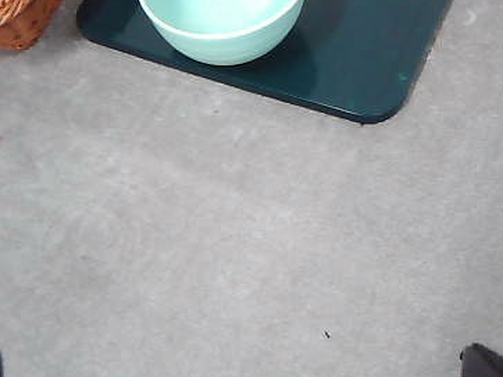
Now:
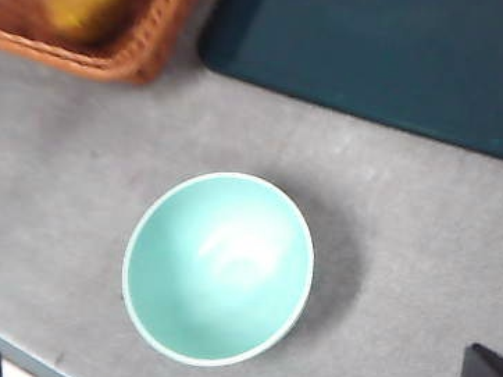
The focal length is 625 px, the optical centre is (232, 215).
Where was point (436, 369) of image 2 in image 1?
[293, 308]
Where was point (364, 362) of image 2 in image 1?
[224, 305]
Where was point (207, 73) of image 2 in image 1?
[85, 42]
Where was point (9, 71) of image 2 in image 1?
out of view
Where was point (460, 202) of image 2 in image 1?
[319, 158]
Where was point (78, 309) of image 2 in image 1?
out of view
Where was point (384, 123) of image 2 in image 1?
[252, 88]
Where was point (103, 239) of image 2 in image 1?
out of view
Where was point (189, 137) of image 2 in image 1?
[62, 99]
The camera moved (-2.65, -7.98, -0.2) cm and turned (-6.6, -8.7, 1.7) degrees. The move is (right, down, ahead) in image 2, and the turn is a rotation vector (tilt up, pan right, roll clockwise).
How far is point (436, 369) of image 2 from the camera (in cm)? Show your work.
In image 1: (293, 308)
Lens distortion: small
With the camera's turn undone = (293, 308) rotated by (6.6, 8.7, -1.7) degrees = (392, 233)
Parallax in y = 233 - 369 = -136 px
Pixels from centre = 233 - 215 = 18 px
Depth = (focal length * move down - pixels from centre * move ahead) / parallax = (625 * (-7.98) - 18 * (-0.2)) / (-136) = (-4987.5 - (-3.6)) / (-136) = -4983.9 / (-136) = 36.6 cm
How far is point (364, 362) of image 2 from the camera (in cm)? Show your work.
In image 1: (224, 305)
Lens distortion: small
With the camera's turn undone = (224, 305) rotated by (6.6, 8.7, -1.7) degrees = (321, 232)
Parallax in y = 232 - 362 = -130 px
Pixels from centre = 232 - 215 = 17 px
Depth = (focal length * move down - pixels from centre * move ahead) / parallax = (625 * (-7.98) - 17 * (-0.2)) / (-130) = (-4987.5 - (-3.4)) / (-130) = -4984.1 / (-130) = 38.3 cm
